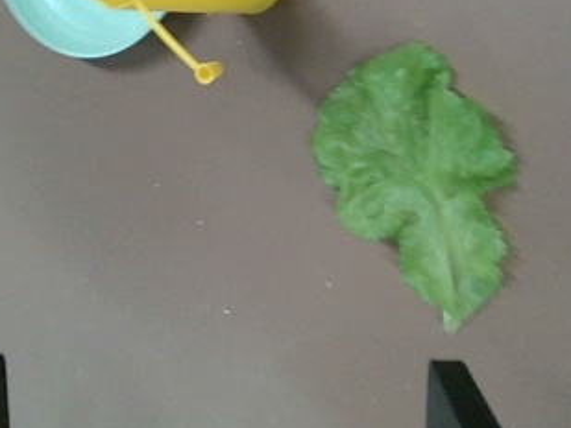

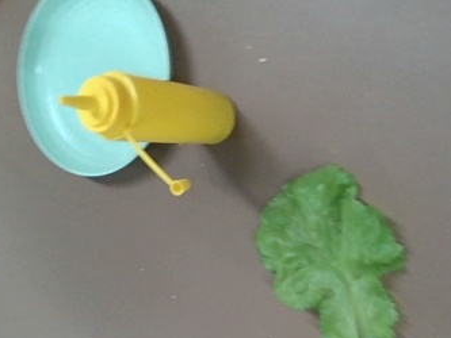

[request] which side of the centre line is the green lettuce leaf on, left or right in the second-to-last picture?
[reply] right
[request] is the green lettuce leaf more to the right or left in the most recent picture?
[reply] right
